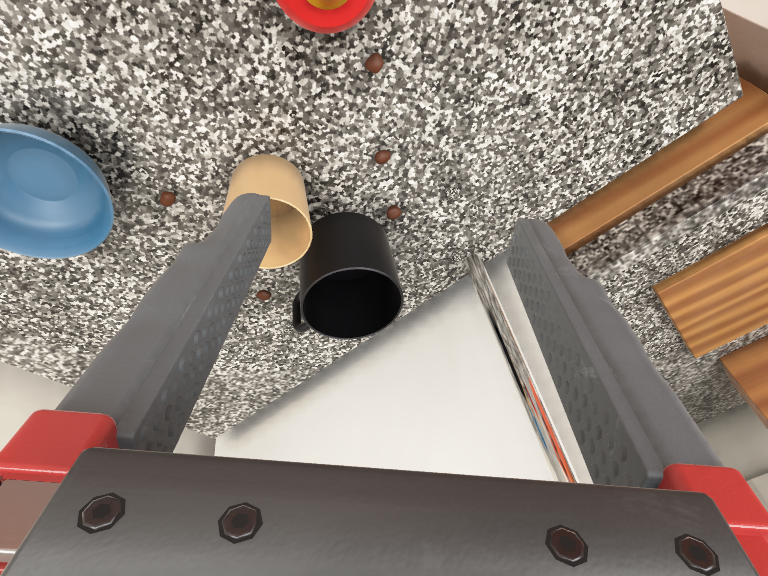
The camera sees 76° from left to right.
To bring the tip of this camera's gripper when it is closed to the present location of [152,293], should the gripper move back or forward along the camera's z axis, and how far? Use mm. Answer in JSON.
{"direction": "back", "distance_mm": 59}

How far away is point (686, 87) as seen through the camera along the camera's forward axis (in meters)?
0.561

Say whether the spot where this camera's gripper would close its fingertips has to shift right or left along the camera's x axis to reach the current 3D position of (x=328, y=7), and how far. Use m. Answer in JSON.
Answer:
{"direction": "left", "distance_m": 0.046}

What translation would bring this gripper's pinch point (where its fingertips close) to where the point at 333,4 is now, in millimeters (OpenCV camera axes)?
(-42, -202, 220)

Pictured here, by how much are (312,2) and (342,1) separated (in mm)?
23

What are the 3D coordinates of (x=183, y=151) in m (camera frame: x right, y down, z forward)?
(-0.213, -0.145, 0.525)

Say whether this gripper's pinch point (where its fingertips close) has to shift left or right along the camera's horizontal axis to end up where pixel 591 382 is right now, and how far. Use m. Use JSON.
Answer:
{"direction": "right", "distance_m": 0.039}

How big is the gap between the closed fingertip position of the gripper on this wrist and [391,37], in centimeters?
38.0

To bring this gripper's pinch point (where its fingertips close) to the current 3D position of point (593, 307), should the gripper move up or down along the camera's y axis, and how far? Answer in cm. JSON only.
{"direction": "down", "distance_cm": 2.4}

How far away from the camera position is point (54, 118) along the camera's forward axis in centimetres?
48.2

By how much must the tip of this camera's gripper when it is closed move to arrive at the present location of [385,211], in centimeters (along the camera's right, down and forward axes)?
(-0.1, -7.6, 45.2)

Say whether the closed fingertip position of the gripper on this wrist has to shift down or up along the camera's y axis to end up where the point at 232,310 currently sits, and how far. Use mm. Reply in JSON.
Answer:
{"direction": "down", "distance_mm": 26}

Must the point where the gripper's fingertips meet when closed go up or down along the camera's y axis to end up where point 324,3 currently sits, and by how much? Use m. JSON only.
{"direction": "up", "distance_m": 0.201}

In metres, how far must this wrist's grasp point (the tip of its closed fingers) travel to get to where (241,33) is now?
0.382

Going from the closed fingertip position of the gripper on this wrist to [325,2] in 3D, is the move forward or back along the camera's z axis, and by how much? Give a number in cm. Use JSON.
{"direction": "forward", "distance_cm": 21.7}

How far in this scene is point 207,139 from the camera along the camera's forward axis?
520 millimetres

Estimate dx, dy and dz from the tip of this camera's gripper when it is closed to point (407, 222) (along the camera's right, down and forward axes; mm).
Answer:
(27, -64, 469)

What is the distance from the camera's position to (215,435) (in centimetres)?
91.5
